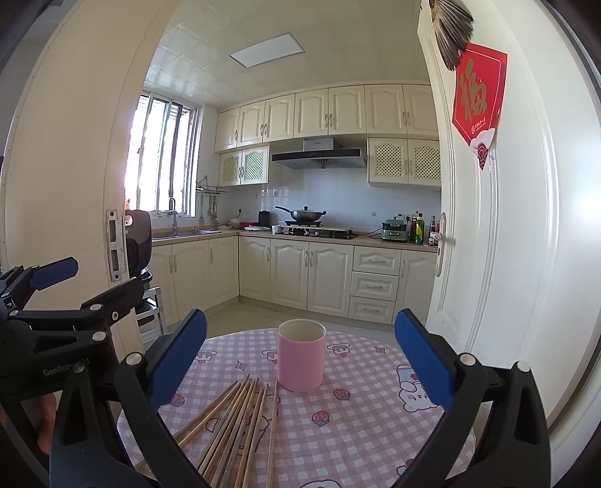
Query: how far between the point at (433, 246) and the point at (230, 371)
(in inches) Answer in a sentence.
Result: Taking depth into account, the point at (433, 246) and the point at (230, 371) are 71.8 inches apart.
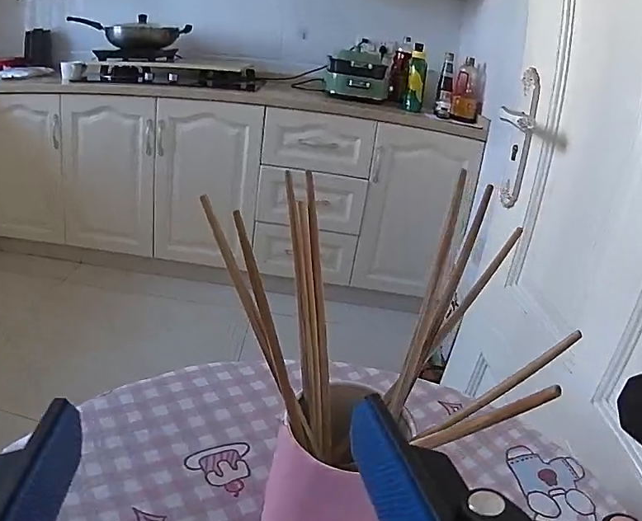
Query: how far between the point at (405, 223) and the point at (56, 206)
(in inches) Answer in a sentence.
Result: Taking depth into account, the point at (405, 223) and the point at (56, 206) are 55.9 inches apart.
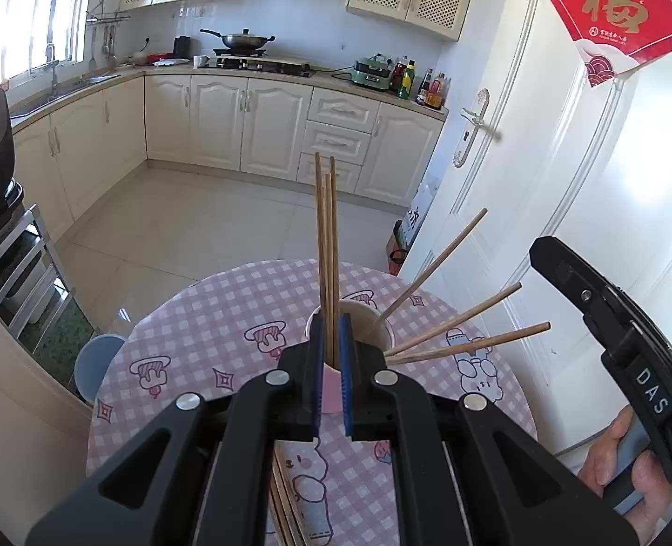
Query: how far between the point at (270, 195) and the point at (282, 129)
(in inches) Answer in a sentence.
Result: Taking depth into account, the point at (270, 195) and the point at (282, 129) are 17.5 inches apart.
